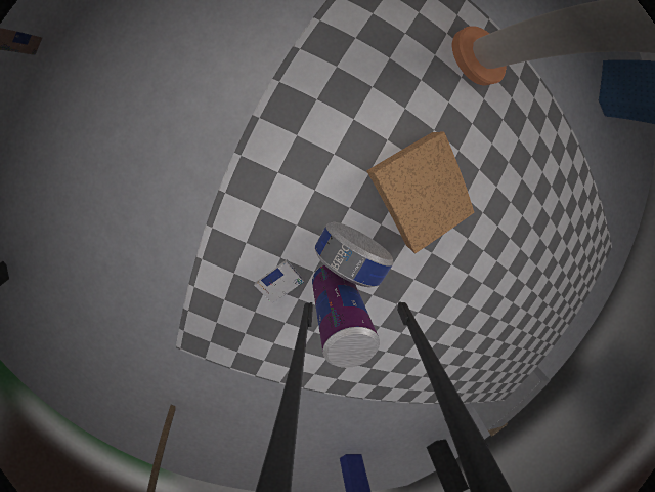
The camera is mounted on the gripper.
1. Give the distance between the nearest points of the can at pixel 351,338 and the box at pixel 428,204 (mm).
83 mm.
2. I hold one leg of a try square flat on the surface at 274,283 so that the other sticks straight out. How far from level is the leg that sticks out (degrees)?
90°.
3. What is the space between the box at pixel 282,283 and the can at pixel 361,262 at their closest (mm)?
48 mm.
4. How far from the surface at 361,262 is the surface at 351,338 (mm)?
71 mm.
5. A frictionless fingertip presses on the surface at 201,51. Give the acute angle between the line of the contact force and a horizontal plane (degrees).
90°.
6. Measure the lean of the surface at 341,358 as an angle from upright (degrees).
90°.
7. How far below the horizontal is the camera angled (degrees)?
66°.
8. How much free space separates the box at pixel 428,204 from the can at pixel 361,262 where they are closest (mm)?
31 mm.
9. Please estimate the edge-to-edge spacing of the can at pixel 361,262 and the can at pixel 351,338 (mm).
14 mm.
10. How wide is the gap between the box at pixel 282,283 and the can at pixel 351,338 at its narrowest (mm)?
10 mm.
